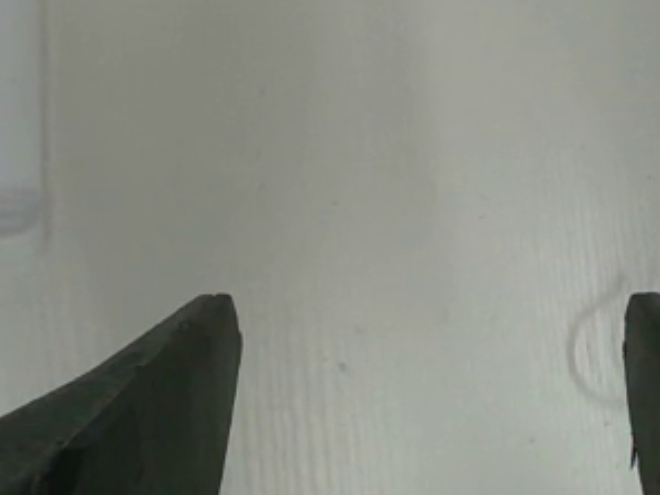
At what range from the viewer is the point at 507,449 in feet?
1.198

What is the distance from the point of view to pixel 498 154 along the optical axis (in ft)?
1.191

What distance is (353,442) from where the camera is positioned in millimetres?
347

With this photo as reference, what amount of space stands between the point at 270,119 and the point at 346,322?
0.249 feet

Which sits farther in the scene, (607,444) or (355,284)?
(607,444)

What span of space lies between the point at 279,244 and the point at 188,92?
0.060 metres

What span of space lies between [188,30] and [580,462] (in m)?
0.220

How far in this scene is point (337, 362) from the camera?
344mm

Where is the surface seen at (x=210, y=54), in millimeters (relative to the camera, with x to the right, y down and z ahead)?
(-39, -65, 330)

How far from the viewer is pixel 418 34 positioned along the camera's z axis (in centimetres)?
35.2

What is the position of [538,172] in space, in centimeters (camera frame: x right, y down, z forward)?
(8.2, -2.9, 36.8)

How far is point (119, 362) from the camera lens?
11.5 cm

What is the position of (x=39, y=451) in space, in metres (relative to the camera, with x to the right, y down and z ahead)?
(-0.026, 0.018, 0.091)

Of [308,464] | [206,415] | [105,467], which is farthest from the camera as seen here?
[308,464]

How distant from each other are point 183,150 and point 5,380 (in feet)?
0.296

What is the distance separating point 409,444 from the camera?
353mm

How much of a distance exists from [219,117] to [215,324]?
0.662 ft

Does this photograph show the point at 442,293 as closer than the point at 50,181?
No

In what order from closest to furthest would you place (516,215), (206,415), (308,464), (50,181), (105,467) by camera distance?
(105,467), (206,415), (50,181), (308,464), (516,215)

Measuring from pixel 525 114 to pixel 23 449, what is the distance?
0.988ft

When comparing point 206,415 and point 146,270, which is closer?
point 206,415

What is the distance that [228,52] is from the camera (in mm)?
331

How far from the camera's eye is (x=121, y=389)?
0.347 feet
